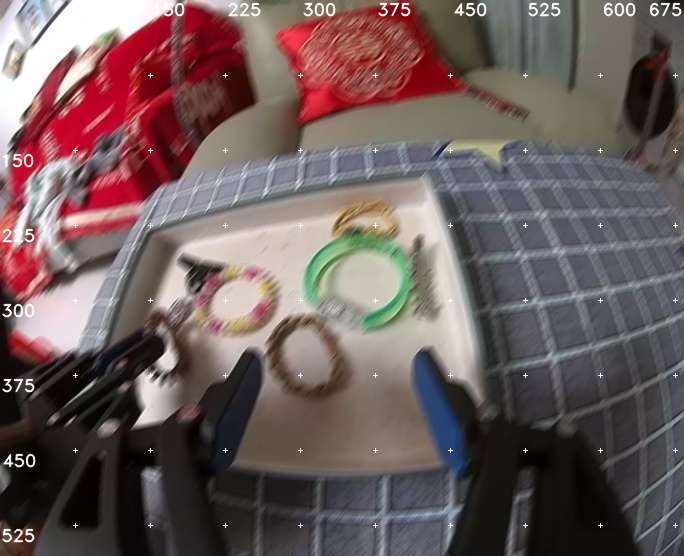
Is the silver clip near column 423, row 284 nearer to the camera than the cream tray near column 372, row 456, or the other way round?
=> the cream tray
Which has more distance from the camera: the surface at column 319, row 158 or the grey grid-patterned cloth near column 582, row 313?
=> the surface at column 319, row 158
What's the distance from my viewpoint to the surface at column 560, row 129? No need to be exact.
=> 40 cm
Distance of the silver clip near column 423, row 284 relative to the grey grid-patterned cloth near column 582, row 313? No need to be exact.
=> 13 cm
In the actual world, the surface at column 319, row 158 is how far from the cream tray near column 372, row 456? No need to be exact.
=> 31 cm
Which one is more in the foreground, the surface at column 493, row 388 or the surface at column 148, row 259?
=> the surface at column 493, row 388
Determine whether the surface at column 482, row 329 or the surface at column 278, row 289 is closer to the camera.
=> the surface at column 482, row 329
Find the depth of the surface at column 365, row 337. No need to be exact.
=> 19 cm
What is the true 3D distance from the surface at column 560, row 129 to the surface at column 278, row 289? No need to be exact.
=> 59 cm
